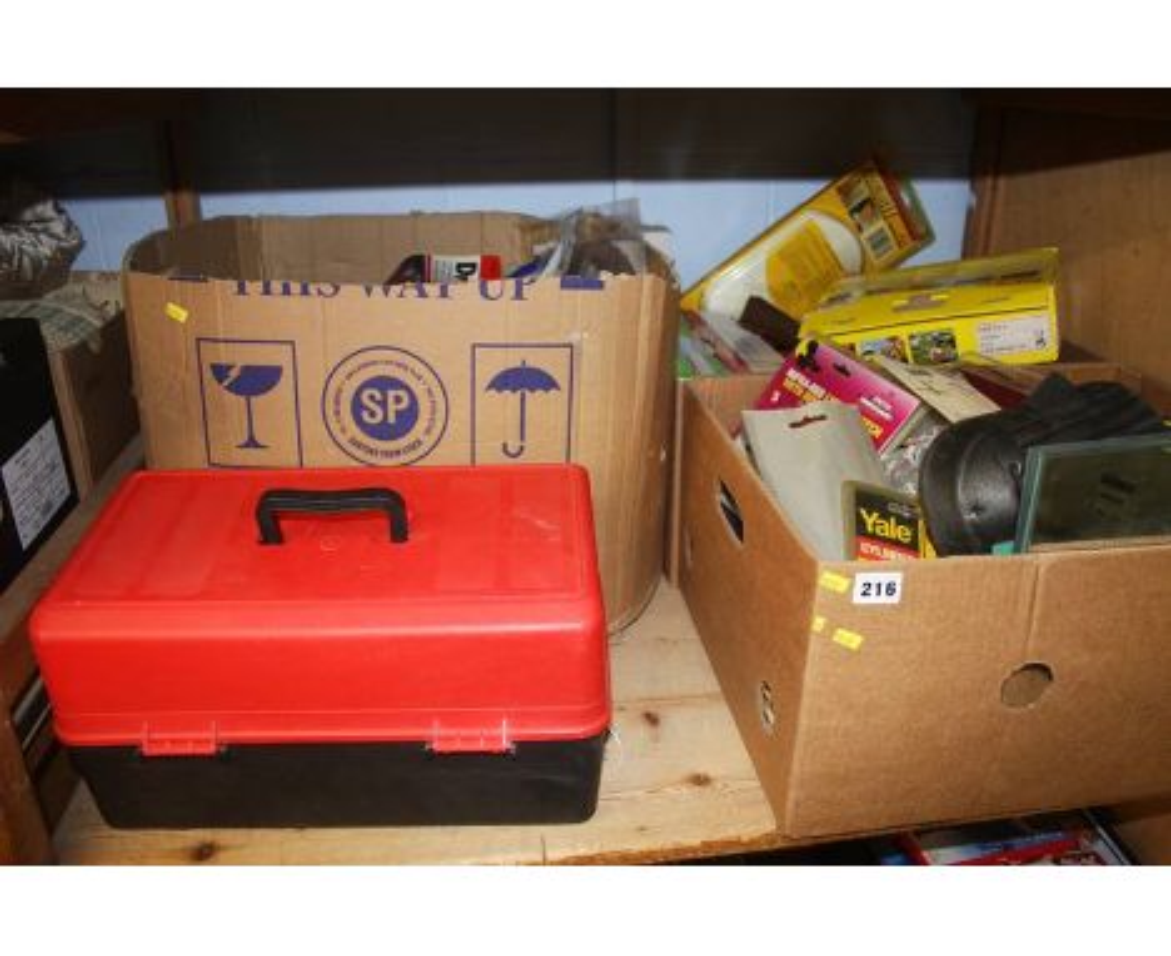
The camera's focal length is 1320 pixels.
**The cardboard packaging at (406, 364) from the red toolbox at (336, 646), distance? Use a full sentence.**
The red toolbox at (336, 646) lies at a distance from the cardboard packaging at (406, 364) of about 0.244m.

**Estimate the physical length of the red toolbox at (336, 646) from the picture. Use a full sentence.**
Tip to tip, the red toolbox at (336, 646) measures about 0.374m.

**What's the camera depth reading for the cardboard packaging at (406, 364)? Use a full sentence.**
The range from the camera to the cardboard packaging at (406, 364) is 0.997m.

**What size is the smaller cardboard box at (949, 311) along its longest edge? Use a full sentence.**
The real-world length of the smaller cardboard box at (949, 311) comes to approximately 0.230m.

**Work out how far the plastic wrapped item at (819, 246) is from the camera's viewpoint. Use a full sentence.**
Along the camera's viewing axis, the plastic wrapped item at (819, 246) is 1.365m out.

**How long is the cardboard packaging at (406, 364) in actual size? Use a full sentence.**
Measured end to end, the cardboard packaging at (406, 364) is approximately 0.418m.

